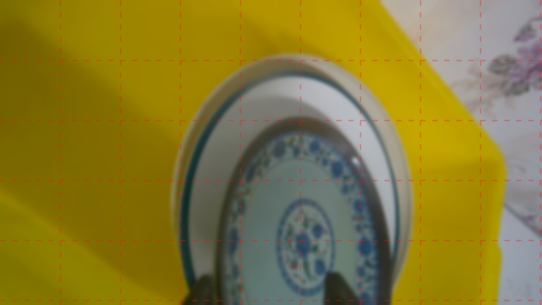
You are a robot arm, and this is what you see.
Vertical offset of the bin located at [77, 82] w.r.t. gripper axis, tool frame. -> 4.9 centimetres up
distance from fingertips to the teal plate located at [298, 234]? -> roughly 7.5 centimetres
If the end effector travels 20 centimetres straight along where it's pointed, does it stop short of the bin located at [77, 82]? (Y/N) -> N
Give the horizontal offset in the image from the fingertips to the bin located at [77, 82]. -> 13.0 centimetres to the left
